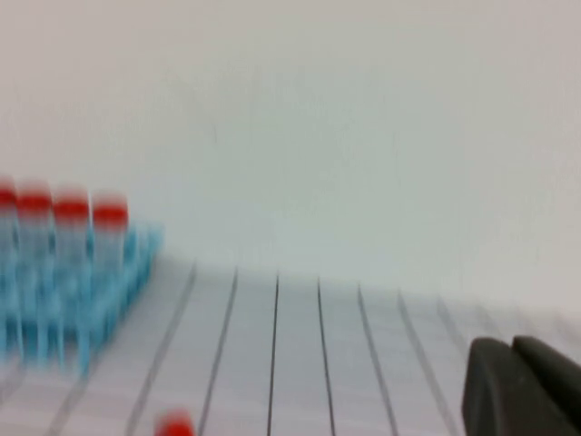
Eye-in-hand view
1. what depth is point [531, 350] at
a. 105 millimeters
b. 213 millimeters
a
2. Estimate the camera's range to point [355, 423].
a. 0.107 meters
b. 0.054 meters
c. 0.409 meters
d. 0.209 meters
c
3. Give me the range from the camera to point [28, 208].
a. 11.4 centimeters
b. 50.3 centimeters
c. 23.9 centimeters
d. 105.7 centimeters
b
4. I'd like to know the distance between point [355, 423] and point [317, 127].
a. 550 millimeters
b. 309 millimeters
b
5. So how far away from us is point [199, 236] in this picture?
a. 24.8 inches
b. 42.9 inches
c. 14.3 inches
a
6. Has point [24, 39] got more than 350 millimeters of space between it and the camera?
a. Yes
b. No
a
